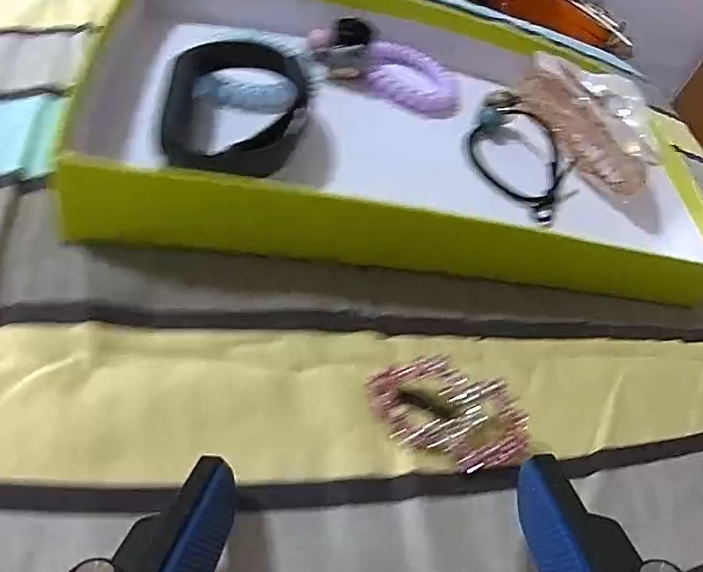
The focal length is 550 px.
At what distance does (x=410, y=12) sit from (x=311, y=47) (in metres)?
0.061

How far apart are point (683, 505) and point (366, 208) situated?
0.157 metres

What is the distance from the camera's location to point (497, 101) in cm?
24.3

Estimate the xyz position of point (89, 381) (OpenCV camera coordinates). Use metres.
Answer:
(-0.069, 0.024, 0.130)

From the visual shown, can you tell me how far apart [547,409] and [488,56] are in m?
0.197

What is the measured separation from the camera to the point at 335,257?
17.3cm

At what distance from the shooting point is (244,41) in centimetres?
19.1

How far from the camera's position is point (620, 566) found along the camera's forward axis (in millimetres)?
73

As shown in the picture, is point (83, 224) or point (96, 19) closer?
point (83, 224)

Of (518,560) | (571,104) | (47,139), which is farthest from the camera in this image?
(571,104)

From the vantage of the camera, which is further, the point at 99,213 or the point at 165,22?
the point at 165,22

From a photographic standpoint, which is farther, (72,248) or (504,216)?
(504,216)

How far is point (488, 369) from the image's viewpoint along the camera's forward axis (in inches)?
6.77

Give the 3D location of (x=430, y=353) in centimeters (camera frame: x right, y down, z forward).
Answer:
(2.5, 2.1, 16.8)

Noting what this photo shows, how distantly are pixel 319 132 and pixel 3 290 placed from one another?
0.130m

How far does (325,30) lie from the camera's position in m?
0.252

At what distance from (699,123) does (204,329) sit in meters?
1.319

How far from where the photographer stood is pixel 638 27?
46.32 inches

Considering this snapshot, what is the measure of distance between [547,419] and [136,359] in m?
0.128

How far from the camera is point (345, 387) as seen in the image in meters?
0.153

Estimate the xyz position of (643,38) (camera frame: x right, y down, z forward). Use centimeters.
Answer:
(76.0, -67.0, 119.0)

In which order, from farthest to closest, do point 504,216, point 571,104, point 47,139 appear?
1. point 571,104
2. point 504,216
3. point 47,139

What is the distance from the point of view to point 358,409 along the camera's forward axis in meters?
0.150
